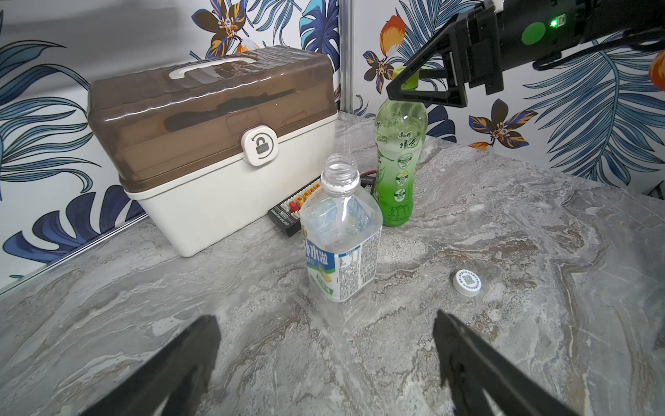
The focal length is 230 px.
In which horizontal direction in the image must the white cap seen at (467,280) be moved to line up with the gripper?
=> left
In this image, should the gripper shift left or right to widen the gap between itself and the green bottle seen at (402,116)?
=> left
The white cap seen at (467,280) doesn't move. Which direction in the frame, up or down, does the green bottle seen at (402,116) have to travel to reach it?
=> down
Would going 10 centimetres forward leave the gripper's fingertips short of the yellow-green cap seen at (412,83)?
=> yep
